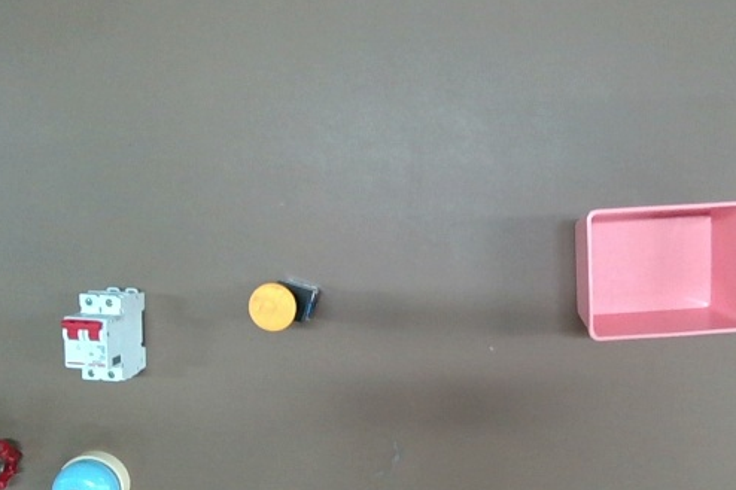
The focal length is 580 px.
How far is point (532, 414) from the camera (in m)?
0.565
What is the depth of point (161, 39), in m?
0.506
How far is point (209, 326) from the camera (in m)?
0.545
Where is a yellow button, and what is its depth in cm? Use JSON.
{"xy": [270, 301], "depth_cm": 46.0}
